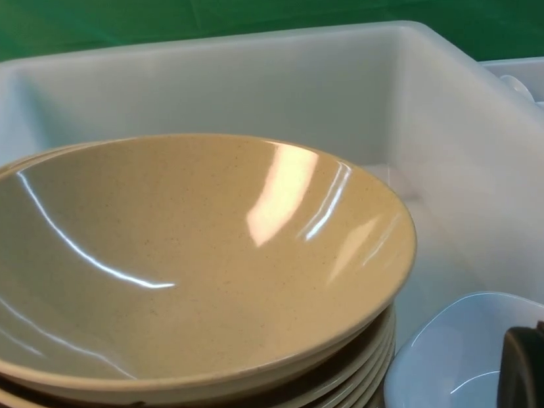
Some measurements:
Operator: I'd like to know how much farther point column 148, row 117 is than point column 393, row 288 from where the camera is.
Robot: 32.6cm
Operator: What's the depth to point column 512, row 195?
Robot: 42.2cm
Operator: Camera-to-point column 413, row 226 range?
Robot: 30.5cm
Operator: Report the point-to-point distance between point column 148, row 117 and point column 512, row 195.
Robot: 34.5cm
